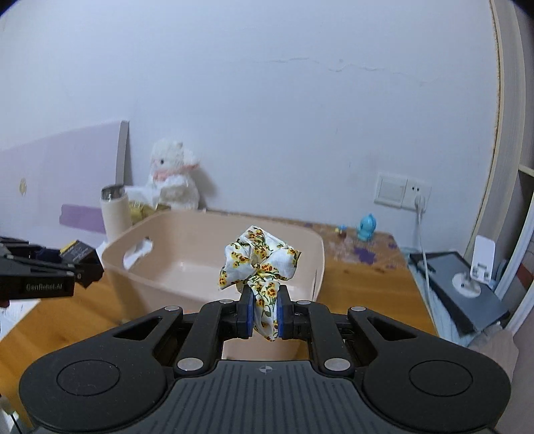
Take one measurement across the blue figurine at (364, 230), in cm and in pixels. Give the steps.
Physical span ~ 7.8 cm
Edges: (361, 241), (371, 213)
Span in pixels = sqrt((371 - 361)**2 + (241 - 213)**2) = 30 px
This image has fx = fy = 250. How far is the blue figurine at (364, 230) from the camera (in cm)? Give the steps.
Depth = focal length * physical span / span in pixels = 250 * 7.8 / 30 = 65.0 cm
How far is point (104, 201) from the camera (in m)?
0.429
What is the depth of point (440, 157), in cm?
56.3
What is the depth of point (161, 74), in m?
0.592
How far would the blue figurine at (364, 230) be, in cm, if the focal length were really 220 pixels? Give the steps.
Depth = focal length * physical span / span in pixels = 220 * 7.8 / 30 = 57.2 cm
